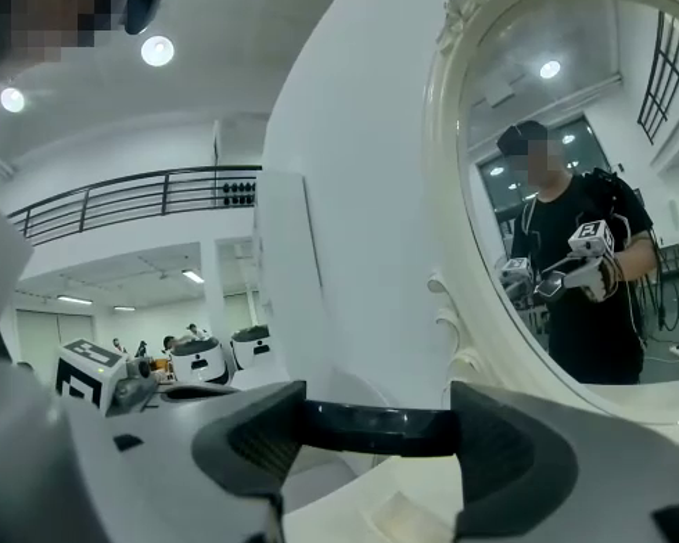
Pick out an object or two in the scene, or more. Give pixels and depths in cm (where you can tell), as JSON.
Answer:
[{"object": "slim black makeup stick", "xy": [380, 427], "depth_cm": 7.1}, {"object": "drawer box", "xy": [412, 524]}]

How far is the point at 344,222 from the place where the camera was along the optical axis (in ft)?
2.379

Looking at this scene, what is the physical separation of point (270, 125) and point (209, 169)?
1.309 metres

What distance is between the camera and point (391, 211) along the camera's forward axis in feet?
1.585

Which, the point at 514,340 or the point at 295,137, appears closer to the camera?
the point at 514,340

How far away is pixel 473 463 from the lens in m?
0.050

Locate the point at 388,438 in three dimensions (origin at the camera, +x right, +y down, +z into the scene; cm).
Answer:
(1.8, 6.8, 6.9)

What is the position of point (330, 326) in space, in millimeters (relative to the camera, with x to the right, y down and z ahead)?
(-45, 253, 956)

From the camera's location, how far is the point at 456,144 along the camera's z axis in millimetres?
246

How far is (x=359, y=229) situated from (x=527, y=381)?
0.558 m

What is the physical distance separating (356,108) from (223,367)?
2.373 meters

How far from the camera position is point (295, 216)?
3.436 feet

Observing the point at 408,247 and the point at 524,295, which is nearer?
the point at 524,295

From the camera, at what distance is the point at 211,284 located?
264.4 centimetres

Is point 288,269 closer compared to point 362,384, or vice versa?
point 362,384

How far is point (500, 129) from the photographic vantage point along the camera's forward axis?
0.204m

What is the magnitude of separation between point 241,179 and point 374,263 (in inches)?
141.02

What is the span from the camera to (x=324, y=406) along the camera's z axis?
0.083 metres
